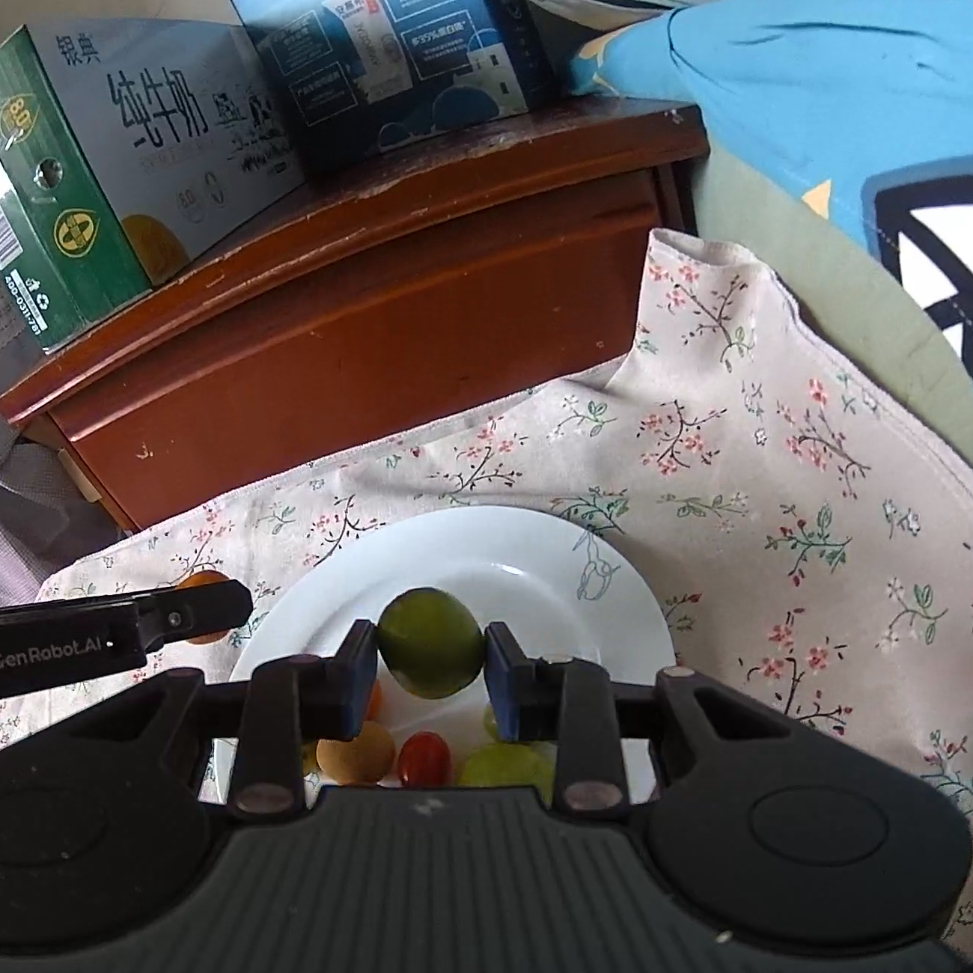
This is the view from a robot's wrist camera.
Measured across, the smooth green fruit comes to 25 mm.
